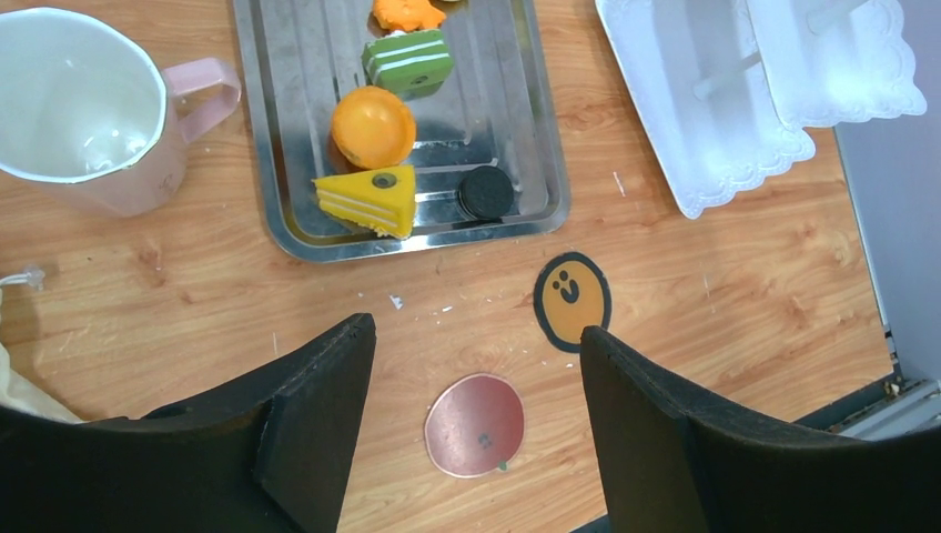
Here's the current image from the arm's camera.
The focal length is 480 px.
Prompt: Sweeping a ruler's edge bottom-to-top across the picture, which object does it meet first, the yellow cake wedge or the green cake?
Response: the yellow cake wedge

Prompt: Suppose the pink mug was accidentally set down in the yellow cake wedge's spot. To return it, should it go left or right in this view?
Response: left

Prompt: If the pink mug were moved slightly leftward in the frame, would it get farther from the green cake in the image?
Response: yes

